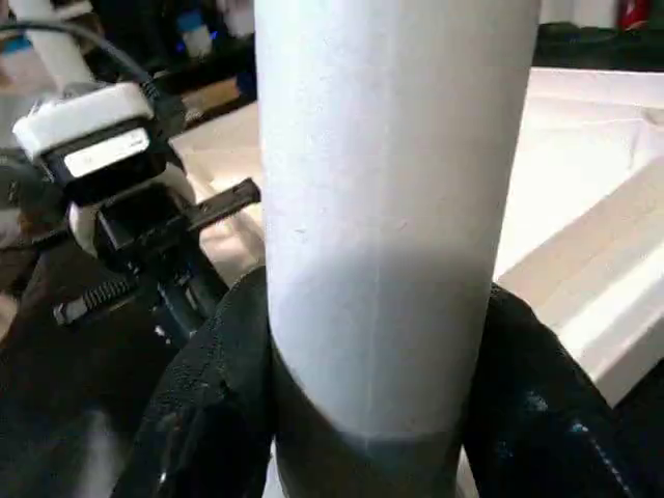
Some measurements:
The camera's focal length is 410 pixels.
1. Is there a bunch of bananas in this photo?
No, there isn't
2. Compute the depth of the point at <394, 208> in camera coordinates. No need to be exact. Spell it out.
Five centimetres
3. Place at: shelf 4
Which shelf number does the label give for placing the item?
Shelf 4
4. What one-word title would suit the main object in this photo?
Cylinder
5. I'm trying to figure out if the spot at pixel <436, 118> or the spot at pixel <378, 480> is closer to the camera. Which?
The spot at pixel <436, 118>
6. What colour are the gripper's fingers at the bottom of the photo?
Black
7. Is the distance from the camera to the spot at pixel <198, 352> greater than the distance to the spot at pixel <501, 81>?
Yes
